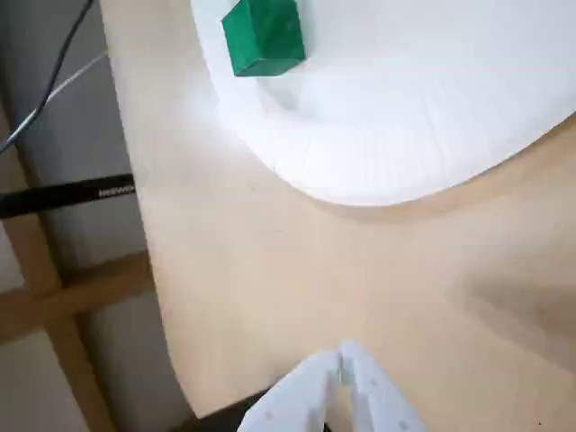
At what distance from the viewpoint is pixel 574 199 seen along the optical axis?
75mm

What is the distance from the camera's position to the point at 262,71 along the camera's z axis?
13.1cm
